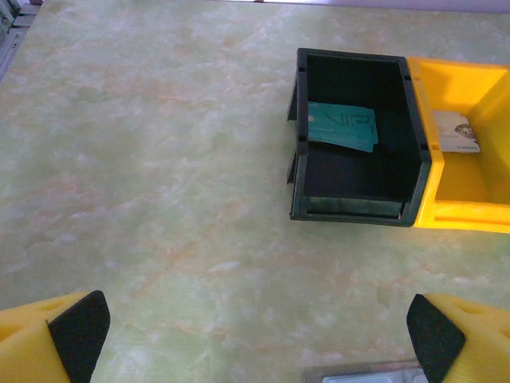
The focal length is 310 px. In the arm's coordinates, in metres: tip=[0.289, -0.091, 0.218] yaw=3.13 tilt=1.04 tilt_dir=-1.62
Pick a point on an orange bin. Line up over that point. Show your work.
Orange bin: pixel (470, 216)
Spot straight below the gripper: (244, 343)
Error right in the image ≈ 0.212 m
Error up in the image ≈ 0.109 m
Image right, in the arm's axes = (cos(yaw), sin(yaw)) = (cos(3.13), sin(3.13)) = (-1.000, 0.012)
Image up, in the arm's axes = (-sin(yaw), cos(yaw)) = (-0.012, -1.000)
Move = error right × image right + error up × image up = 0.212 × (-1.000, 0.012) + 0.109 × (-0.012, -1.000) = (-0.213, -0.106) m
Target = tip + move = (0.289, -0.091) + (-0.213, -0.106) = (0.076, -0.197) m
Distance to move = √((-0.213)² + (-0.106)²) = 0.238 m
Lined up already (within 0.02 m)? 0.238 ≥ 0.02, so no
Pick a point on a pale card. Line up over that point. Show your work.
Pale card: pixel (456, 132)
Spot straight below the gripper: (244, 343)
Error right in the image ≈ 0.249 m
Error up in the image ≈ 0.233 m
Image right, in the arm's axes = (cos(yaw), sin(yaw)) = (cos(3.13), sin(3.13)) = (-1.000, 0.012)
Image up, in the arm's axes = (-sin(yaw), cos(yaw)) = (-0.012, -1.000)
Move = error right × image right + error up × image up = 0.249 × (-1.000, 0.012) + 0.233 × (-0.012, -1.000) = (-0.252, -0.230) m
Target = tip + move = (0.289, -0.091) + (-0.252, -0.230) = (0.037, -0.321) m
Distance to move = √((-0.252)² + (-0.230)²) = 0.341 m
Lined up already (within 0.02 m)? 0.341 ≥ 0.02, so no
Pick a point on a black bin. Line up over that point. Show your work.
Black bin: pixel (355, 199)
Spot straight below the gripper: (244, 343)
Error right in the image ≈ 0.098 m
Error up in the image ≈ 0.118 m
Image right, in the arm's axes = (cos(yaw), sin(yaw)) = (cos(3.13), sin(3.13)) = (-1.000, 0.012)
Image up, in the arm's axes = (-sin(yaw), cos(yaw)) = (-0.012, -1.000)
Move = error right × image right + error up × image up = 0.098 × (-1.000, 0.012) + 0.118 × (-0.012, -1.000) = (-0.099, -0.117) m
Target = tip + move = (0.289, -0.091) + (-0.099, -0.117) = (0.190, -0.208) m
Distance to move = √((-0.099)² + (-0.117)²) = 0.153 m
Lined up already (within 0.02 m)? 0.153 ≥ 0.02, so no
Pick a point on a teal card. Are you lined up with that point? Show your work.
Teal card: pixel (343, 128)
Spot straight below the gripper: (244, 343)
Error right in the image ≈ 0.109 m
Error up in the image ≈ 0.232 m
Image right, in the arm's axes = (cos(yaw), sin(yaw)) = (cos(3.13), sin(3.13)) = (-1.000, 0.012)
Image up, in the arm's axes = (-sin(yaw), cos(yaw)) = (-0.012, -1.000)
Move = error right × image right + error up × image up = 0.109 × (-1.000, 0.012) + 0.232 × (-0.012, -1.000) = (-0.112, -0.231) m
Target = tip + move = (0.289, -0.091) + (-0.112, -0.231) = (0.177, -0.322) m
Distance to move = √((-0.112)² + (-0.231)²) = 0.257 m
Lined up (within 0.02 m)? 0.257 ≥ 0.02, so no
